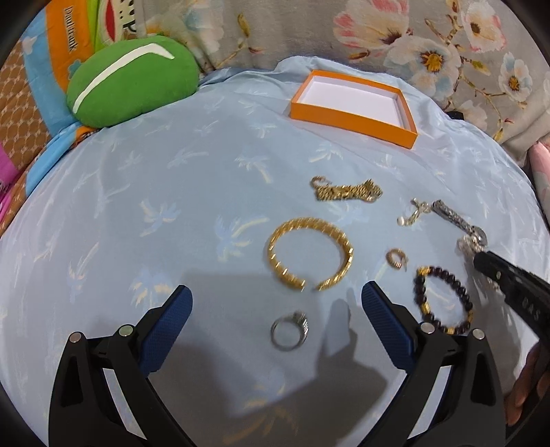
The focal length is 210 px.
From the camera, how far is the point at (343, 333)?
[a] 15.7cm [b] 11.1cm
[b]

Compare the depth of the point at (184, 357) and the point at (307, 299). Which is farther?
[a] the point at (307, 299) [b] the point at (184, 357)
[a]

Give me the depth of the point at (204, 251).
[a] 24.7cm [b] 14.7cm
[b]

the depth at the point at (162, 299)?
[a] 12.0cm [b] 25.9cm
[a]

does the point at (223, 385) sit closer to the lens than the point at (379, 145) does
[a] No [b] Yes
[b]

